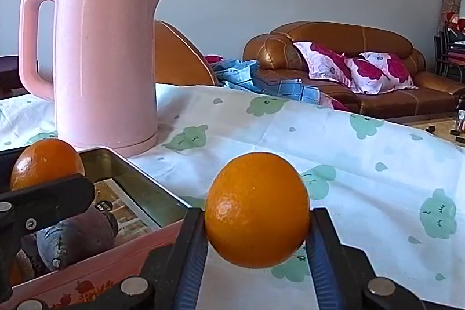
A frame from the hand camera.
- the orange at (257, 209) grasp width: 3.3 centimeters
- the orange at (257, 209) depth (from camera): 10.4 centimeters
